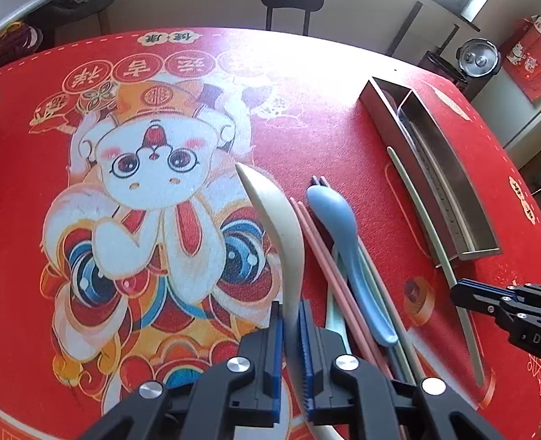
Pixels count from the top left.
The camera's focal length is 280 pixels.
In this image, the depth of pixel (409, 93) is roughly 0.374 m.
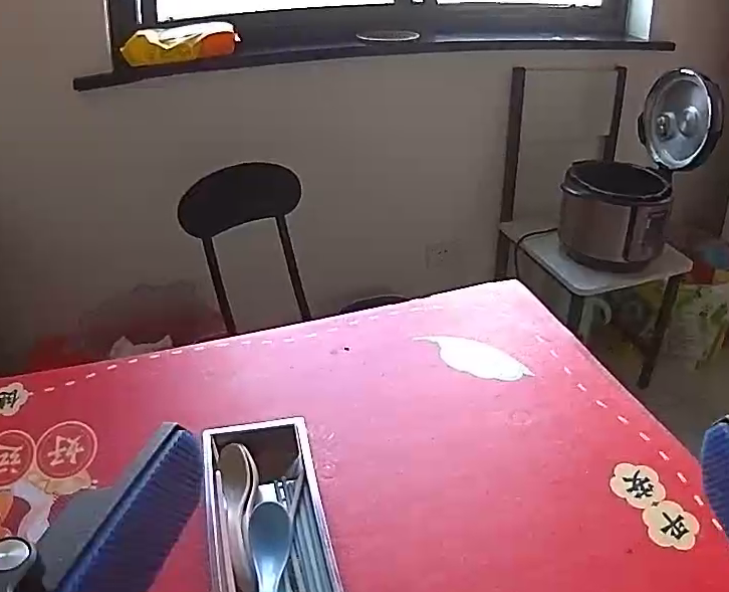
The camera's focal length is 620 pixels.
In this image, the depth of pixel (603, 60) is roughly 1.530 m.
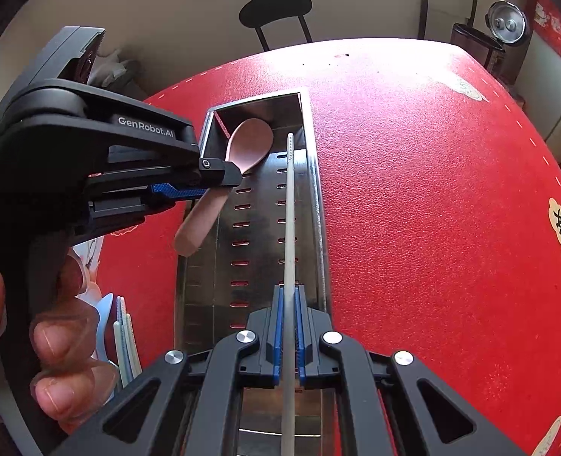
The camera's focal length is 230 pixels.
In this image, the depth of pixel (443, 187) is roughly 0.164 m.
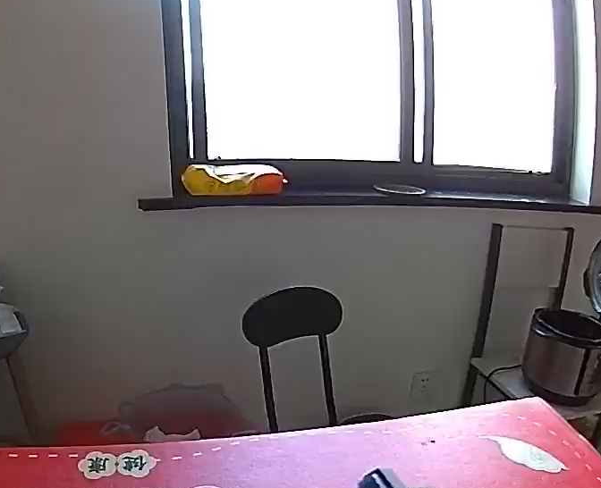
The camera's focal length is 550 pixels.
In this image, the depth of pixel (1, 356) is roughly 1.051 m.
